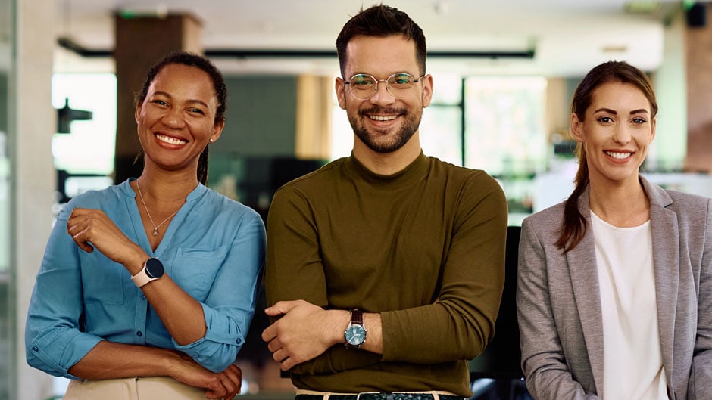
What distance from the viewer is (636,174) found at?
5.92ft

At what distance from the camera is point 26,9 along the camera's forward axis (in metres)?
4.67

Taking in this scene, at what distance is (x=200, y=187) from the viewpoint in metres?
1.92

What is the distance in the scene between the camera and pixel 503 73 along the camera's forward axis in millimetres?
13638

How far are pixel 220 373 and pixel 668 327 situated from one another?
0.89 metres

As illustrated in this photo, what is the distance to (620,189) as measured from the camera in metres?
1.79

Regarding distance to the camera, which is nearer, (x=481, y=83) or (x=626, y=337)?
(x=626, y=337)

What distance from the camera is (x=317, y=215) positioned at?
1745mm

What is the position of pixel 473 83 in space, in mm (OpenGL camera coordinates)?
(1958, 1937, -14518)

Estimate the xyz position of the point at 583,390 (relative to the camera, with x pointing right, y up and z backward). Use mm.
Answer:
(445, -373, -1689)

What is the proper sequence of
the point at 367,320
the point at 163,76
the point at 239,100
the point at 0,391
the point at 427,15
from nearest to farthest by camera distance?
the point at 367,320, the point at 163,76, the point at 0,391, the point at 427,15, the point at 239,100

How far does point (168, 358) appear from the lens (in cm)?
173

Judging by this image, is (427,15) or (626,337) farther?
(427,15)

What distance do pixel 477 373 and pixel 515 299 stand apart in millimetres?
216

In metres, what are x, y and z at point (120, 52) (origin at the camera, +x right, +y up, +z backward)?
(-2.56, 1.60, -9.63)

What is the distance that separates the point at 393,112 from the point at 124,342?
712 mm

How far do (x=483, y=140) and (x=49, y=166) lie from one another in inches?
406

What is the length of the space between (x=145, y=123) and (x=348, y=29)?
19.0 inches

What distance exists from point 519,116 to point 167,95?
1301 centimetres

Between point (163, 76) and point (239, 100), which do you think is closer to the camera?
point (163, 76)

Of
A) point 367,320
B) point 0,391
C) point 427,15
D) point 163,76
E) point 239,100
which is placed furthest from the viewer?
point 239,100

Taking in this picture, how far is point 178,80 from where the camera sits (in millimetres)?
1890

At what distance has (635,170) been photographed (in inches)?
69.6
